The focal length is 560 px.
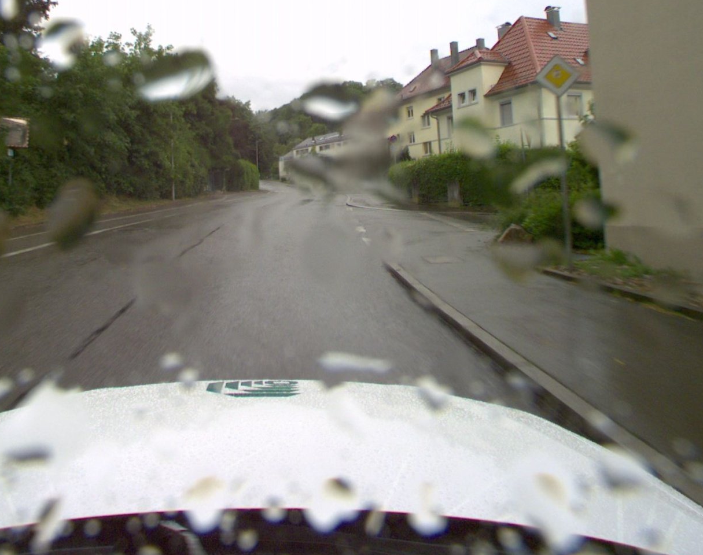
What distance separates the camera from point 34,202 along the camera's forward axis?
17.7 metres

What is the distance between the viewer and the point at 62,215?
18071 millimetres

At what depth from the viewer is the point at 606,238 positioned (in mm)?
8498

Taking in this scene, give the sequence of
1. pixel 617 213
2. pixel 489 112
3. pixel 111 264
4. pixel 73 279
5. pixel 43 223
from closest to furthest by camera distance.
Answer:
pixel 73 279, pixel 617 213, pixel 111 264, pixel 43 223, pixel 489 112

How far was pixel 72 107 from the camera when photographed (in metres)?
19.0

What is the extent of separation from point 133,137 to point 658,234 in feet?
78.7

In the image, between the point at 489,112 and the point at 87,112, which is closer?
the point at 87,112

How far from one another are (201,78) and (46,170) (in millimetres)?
24795

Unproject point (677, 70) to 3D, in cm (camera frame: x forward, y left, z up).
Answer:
(689, -362, 238)

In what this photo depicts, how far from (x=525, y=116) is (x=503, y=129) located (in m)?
1.61

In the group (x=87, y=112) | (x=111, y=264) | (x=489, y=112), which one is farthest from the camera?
(x=489, y=112)

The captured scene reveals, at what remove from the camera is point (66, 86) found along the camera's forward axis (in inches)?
710

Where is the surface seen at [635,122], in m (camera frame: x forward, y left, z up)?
(7.69, -3.50, 1.99)

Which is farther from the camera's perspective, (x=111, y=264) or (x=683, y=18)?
(x=111, y=264)

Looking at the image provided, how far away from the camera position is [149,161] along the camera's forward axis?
25986 millimetres

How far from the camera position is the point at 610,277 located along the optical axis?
7336 millimetres

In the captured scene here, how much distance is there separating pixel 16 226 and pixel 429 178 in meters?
16.6

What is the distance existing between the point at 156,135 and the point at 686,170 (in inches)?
978

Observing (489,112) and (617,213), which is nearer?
(617,213)

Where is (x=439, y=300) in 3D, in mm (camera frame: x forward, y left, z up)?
(6548, -874, -205)

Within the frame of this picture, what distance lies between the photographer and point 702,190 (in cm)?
690

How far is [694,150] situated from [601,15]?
2342mm

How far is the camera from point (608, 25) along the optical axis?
7792mm
